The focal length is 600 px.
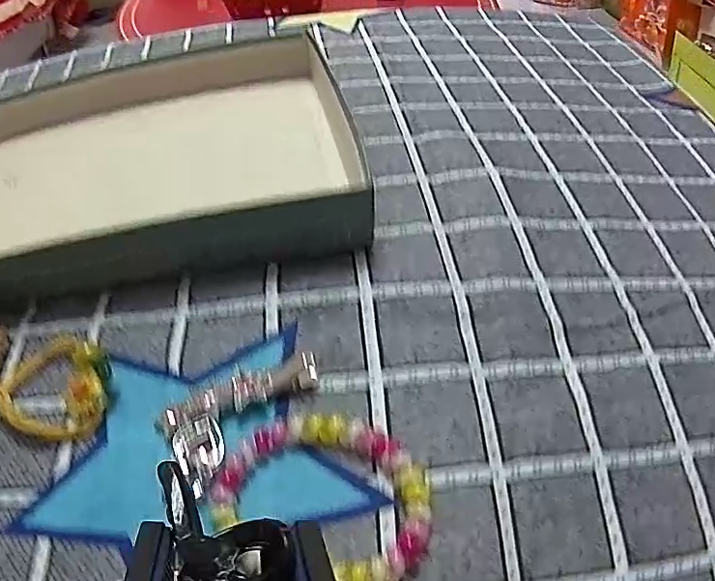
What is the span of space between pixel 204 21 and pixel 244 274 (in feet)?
2.644

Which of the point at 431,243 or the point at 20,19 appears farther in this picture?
the point at 20,19

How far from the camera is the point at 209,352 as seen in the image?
0.232m

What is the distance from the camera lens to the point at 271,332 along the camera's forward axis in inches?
9.40

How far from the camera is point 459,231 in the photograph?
28.2cm

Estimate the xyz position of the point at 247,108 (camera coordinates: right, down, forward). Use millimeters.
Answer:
(-68, -122, 380)

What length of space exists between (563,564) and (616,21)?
260.3cm

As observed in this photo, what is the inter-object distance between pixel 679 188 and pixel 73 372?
0.341 m

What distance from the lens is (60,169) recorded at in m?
0.341

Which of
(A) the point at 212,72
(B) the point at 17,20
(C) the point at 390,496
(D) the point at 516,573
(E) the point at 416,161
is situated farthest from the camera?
(B) the point at 17,20

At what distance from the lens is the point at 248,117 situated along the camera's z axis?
1.214 feet

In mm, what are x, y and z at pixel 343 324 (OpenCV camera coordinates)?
(-6, 14, 241)

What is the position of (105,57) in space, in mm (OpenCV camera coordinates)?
(-223, -231, 501)

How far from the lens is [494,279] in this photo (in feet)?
0.846

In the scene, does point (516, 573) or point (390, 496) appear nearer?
point (516, 573)

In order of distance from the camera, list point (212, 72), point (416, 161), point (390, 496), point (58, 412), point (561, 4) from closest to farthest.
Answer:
point (390, 496)
point (58, 412)
point (416, 161)
point (212, 72)
point (561, 4)

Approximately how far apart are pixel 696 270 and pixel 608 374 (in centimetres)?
9.6

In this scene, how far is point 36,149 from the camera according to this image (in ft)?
1.207

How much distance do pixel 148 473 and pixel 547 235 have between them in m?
0.210

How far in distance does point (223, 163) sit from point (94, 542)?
0.223 m

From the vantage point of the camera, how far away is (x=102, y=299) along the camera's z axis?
0.256 meters

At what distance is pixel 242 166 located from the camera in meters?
0.326

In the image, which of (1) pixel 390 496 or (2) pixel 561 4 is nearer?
(1) pixel 390 496
